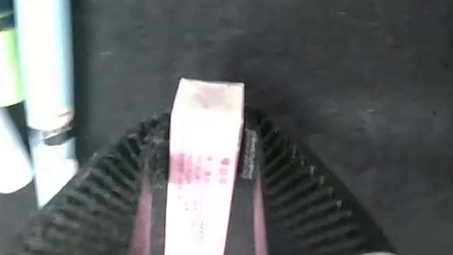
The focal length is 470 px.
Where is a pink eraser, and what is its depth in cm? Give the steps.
Location: (207, 109)
Edges: (170, 178), (233, 186)
Size in the image = sqrt((233 - 170)^2 + (186 - 178)^2) = 64 px
Real size: about 1.7 cm
Distance = focal length * real size / size in the image = 470 * 1.7 / 64 = 12.5 cm
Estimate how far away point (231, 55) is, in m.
0.131
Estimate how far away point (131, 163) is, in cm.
10.8
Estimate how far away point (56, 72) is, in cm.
13.5
